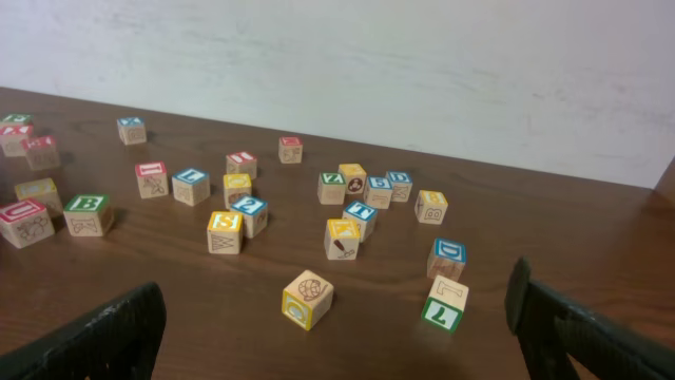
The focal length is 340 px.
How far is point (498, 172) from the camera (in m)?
0.587
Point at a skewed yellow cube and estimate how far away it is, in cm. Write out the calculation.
Position in the image: (308, 291)
Endpoints: (292, 319), (321, 277)
Size in the image = sqrt((321 - 292)^2 + (319 - 277)^2) = 51 px
Real size ≈ 4.0 cm
Distance from the camera = focal length * real size / size in the image = 340 * 4.0 / 51 = 26.7 cm
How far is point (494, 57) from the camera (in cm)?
53.6
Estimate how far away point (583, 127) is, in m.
0.579
